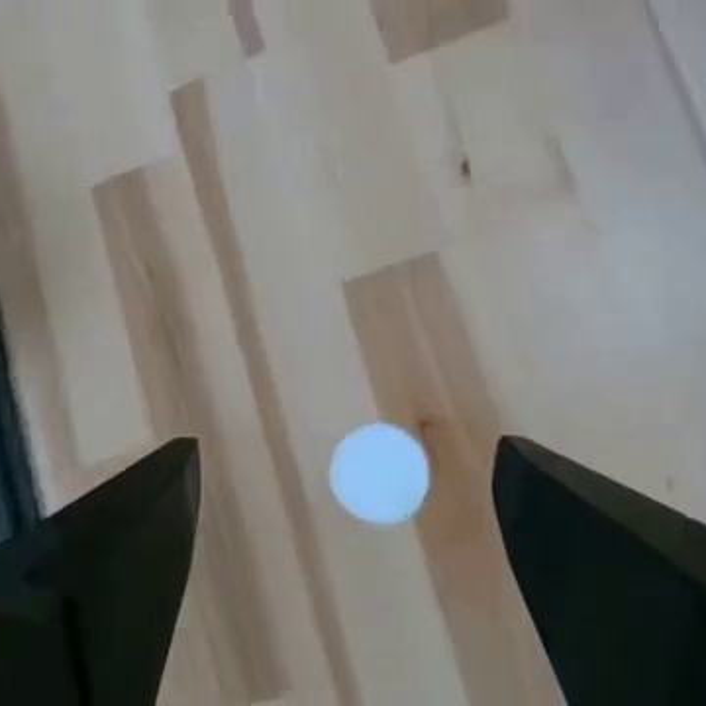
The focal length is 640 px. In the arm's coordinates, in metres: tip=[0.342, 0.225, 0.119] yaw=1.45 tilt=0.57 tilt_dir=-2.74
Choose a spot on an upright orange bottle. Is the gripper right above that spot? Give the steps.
Upright orange bottle: pixel (379, 473)
Going straight down, the gripper lands at: (404, 451)
Gap right in the picture ≈ -0.006 m
Gap up in the picture ≈ -0.006 m
Picture right, in the arm's axes = (cos(yaw), sin(yaw)) = (cos(1.45), sin(1.45)) = (0.121, 0.993)
Picture up, in the arm's axes = (-sin(yaw), cos(yaw)) = (-0.993, 0.121)
Move = gap right · picture right + gap up · picture up = -0.006 · (0.121, 0.993) + (-0.006) · (-0.993, 0.121) = (0.005, -0.007) m
New position = tip + move = (0.342, 0.225) + (0.005, -0.007) = (0.347, 0.218) m
Length of the move = √(0.005² + (-0.007)²) = 0.009 m
Lined up (within 0.02 m)? 0.009 < 0.02, so yes
